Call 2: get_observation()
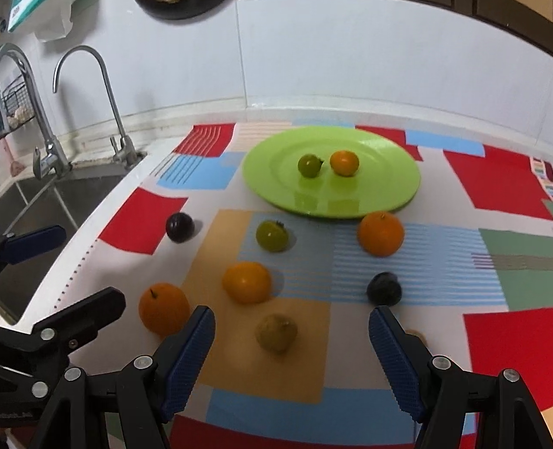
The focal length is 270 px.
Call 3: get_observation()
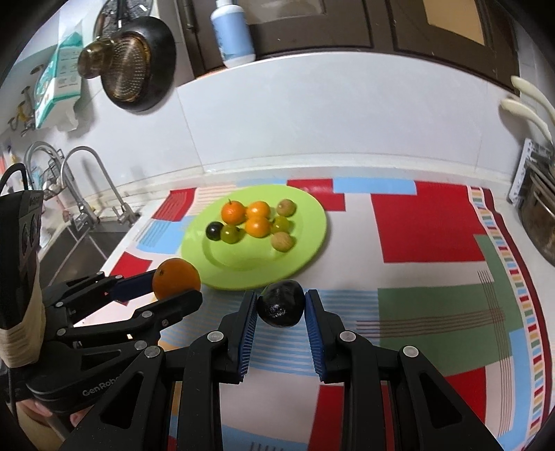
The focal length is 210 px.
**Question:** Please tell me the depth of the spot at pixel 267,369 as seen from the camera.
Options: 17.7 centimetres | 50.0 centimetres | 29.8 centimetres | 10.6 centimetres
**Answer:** 17.7 centimetres

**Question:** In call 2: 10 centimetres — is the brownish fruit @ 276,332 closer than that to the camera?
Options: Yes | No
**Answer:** No

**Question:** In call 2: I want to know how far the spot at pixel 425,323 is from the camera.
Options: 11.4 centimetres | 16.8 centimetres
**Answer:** 16.8 centimetres

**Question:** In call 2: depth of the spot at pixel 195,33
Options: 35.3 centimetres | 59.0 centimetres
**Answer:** 35.3 centimetres

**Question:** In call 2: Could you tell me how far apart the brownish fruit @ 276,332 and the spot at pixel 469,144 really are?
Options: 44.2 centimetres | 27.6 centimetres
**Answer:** 44.2 centimetres

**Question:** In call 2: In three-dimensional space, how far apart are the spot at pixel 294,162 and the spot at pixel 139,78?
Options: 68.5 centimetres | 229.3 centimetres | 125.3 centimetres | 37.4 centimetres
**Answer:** 37.4 centimetres

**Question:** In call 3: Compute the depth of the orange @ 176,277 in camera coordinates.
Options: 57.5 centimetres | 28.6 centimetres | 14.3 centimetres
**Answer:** 14.3 centimetres

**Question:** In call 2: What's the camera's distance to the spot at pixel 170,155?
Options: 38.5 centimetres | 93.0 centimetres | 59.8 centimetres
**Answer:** 38.5 centimetres

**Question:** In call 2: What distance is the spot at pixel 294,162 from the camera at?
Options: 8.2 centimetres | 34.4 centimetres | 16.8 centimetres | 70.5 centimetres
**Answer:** 34.4 centimetres

